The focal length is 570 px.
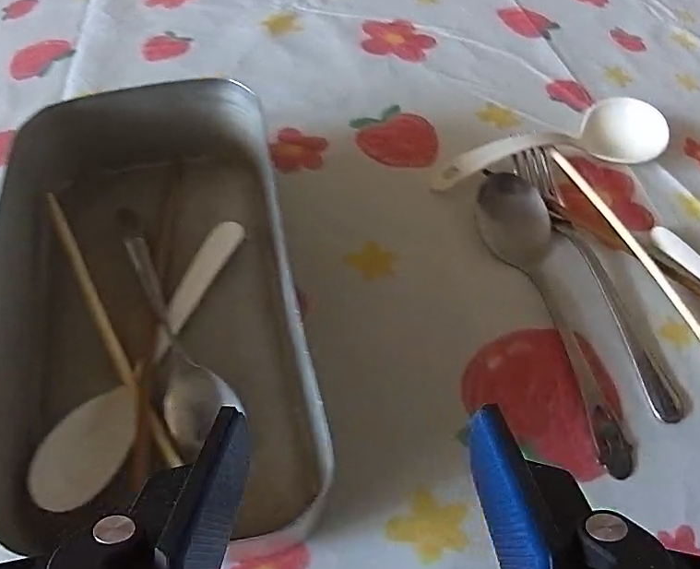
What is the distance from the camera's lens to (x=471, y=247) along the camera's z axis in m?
0.284

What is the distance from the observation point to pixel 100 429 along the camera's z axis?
8.00 inches

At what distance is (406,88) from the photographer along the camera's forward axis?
349mm

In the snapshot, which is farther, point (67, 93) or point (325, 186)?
point (67, 93)

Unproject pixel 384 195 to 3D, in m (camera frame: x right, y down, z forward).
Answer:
(0.018, -0.047, 0.298)

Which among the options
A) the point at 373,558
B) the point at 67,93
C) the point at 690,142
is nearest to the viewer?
the point at 373,558

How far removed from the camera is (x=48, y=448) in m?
0.189

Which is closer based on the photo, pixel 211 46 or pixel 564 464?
pixel 564 464

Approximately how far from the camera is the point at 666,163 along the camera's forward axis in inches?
13.36

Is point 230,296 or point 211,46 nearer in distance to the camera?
point 230,296

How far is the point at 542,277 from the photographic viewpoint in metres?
0.278

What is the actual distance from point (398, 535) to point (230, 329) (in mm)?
114

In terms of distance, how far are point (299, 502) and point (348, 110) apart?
0.227 metres

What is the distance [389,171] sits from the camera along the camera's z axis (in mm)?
307

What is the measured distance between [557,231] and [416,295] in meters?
0.094

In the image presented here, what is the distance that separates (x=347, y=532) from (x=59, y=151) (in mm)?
227

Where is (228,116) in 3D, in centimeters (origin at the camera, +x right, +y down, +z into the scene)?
(-6.1, -8.4, 27.2)

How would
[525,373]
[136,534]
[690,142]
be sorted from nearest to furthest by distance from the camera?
[136,534], [525,373], [690,142]

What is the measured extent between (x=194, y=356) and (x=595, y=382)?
0.599ft

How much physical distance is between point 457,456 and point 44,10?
454mm

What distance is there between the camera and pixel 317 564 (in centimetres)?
19.7

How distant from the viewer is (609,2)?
1.530 ft

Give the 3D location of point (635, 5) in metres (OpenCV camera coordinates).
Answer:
(0.290, -0.285, 0.474)
